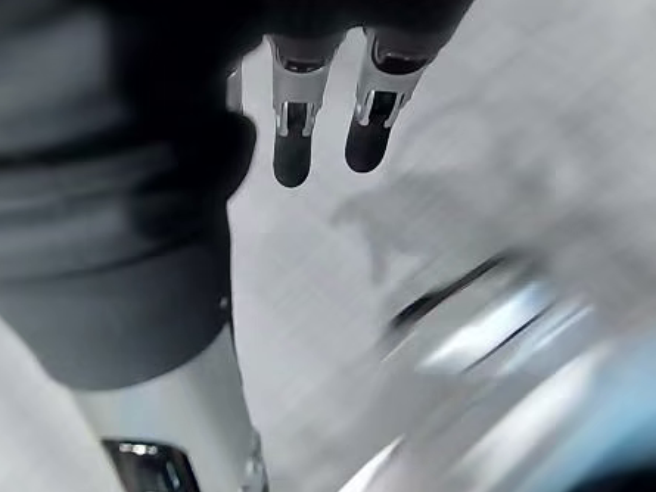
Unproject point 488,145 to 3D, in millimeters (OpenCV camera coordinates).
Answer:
(165, -106, 501)

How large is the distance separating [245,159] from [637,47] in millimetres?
554

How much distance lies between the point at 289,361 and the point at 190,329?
18.15 inches

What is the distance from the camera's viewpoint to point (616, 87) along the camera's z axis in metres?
0.487

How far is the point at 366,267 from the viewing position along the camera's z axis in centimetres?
51.1

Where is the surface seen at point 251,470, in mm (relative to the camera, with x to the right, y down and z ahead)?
(-20, 59, 114)

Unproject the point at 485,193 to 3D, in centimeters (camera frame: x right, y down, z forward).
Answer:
(16.1, -5.4, 49.7)

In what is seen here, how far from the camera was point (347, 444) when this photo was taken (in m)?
0.498

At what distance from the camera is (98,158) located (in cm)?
5.1

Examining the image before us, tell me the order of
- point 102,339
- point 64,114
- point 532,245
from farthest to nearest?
point 532,245 > point 102,339 > point 64,114

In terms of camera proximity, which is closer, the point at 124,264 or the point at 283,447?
the point at 124,264

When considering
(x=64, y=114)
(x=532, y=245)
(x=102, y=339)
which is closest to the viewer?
(x=64, y=114)

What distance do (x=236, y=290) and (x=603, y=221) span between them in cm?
38.7

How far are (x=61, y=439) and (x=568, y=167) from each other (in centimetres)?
70.6

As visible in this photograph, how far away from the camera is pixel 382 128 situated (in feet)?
0.709

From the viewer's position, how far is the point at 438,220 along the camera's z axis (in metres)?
0.502

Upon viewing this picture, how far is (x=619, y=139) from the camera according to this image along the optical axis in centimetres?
48.3

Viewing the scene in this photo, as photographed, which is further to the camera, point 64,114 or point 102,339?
point 102,339

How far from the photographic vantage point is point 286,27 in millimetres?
62

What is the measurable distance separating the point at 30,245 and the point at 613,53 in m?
0.573

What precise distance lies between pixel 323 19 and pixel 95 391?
2.81 inches

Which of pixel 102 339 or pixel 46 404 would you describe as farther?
pixel 46 404

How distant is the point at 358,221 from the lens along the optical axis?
20.33 inches
